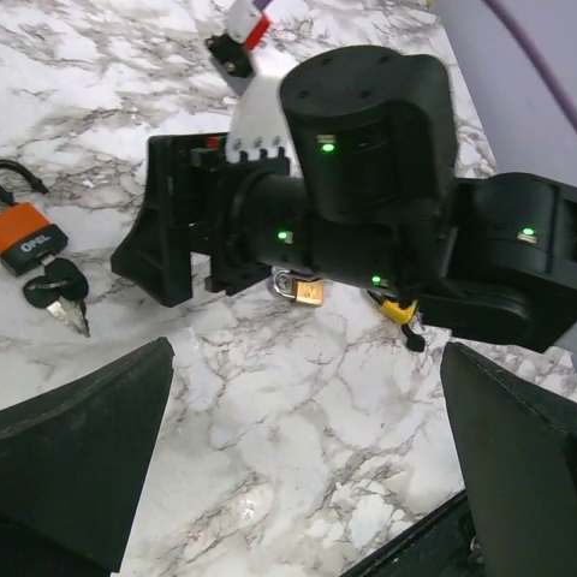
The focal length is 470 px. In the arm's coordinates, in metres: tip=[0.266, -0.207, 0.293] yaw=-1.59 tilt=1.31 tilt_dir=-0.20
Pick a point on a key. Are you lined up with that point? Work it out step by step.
Key: pixel (41, 295)
Where the gripper would land if it went straight down: (120, 430)
Offset right in the image ≈ -0.074 m
Offset up in the image ≈ 0.094 m
Image right, in the arm's axes = (cos(yaw), sin(yaw)) = (cos(-1.59), sin(-1.59)) = (-0.019, -1.000)
Image up, in the arm's axes = (-sin(yaw), cos(yaw)) = (1.000, -0.019)
Move = offset right × image right + offset up × image up = -0.074 × (-0.019, -1.000) + 0.094 × (1.000, -0.019) = (0.095, 0.072) m
Goal = tip + move = (0.266, -0.207) + (0.095, 0.072) = (0.361, -0.135) m
Length of the move = √(0.095² + 0.072²) = 0.119 m
Lined up (within 0.02 m)? 0.119 ≥ 0.02, so no
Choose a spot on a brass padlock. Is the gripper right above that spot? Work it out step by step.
Brass padlock: pixel (301, 291)
Where the gripper would land if it went straight down: (120, 430)
Offset right in the image ≈ 0.149 m
Offset up in the image ≈ 0.145 m
Image right, in the arm's axes = (cos(yaw), sin(yaw)) = (cos(-1.59), sin(-1.59)) = (-0.019, -1.000)
Image up, in the arm's axes = (-sin(yaw), cos(yaw)) = (1.000, -0.019)
Move = offset right × image right + offset up × image up = 0.149 × (-0.019, -1.000) + 0.145 × (1.000, -0.019) = (0.142, -0.152) m
Goal = tip + move = (0.266, -0.207) + (0.142, -0.152) = (0.408, -0.359) m
Length of the move = √(0.142² + (-0.152)²) = 0.208 m
Lined up (within 0.02 m)? 0.208 ≥ 0.02, so no
